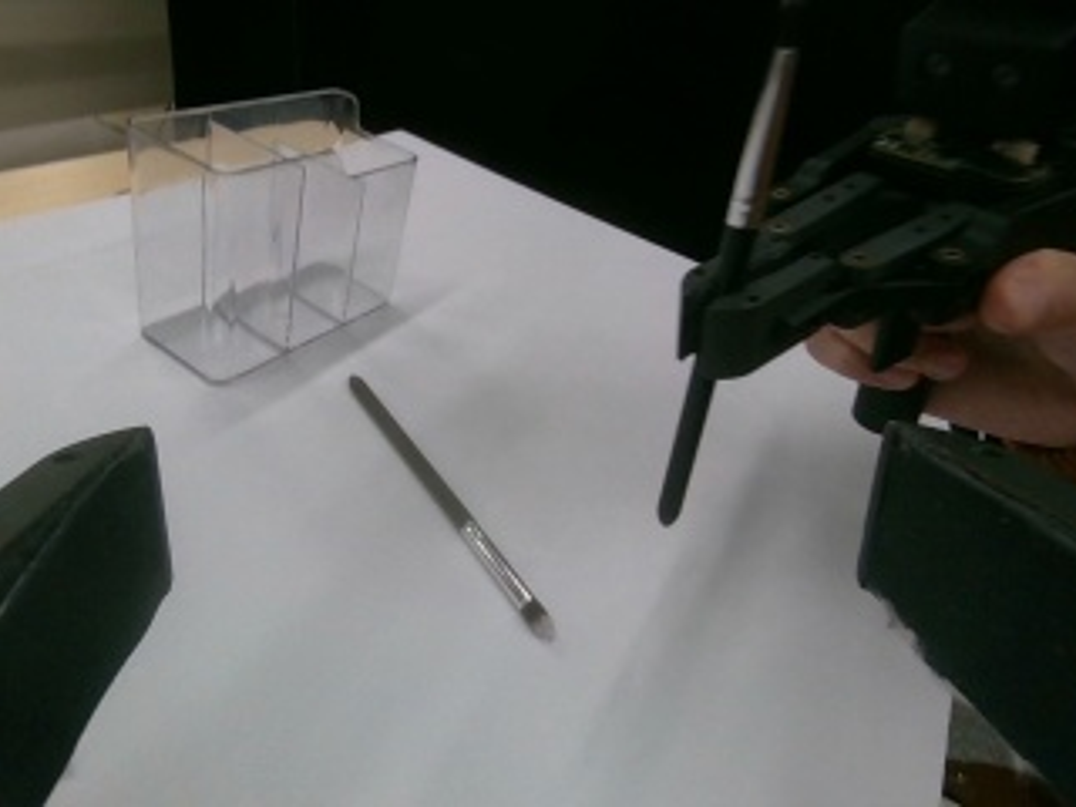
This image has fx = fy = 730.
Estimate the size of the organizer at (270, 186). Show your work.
Real size ~ 13.0 cm
Edges: (137, 246), (402, 224)
Apparent size = sqrt((402 - 137)**2 + (246 - 224)**2) = 266 px
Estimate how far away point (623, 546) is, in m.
0.30
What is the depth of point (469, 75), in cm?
104.9
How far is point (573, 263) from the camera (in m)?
0.51
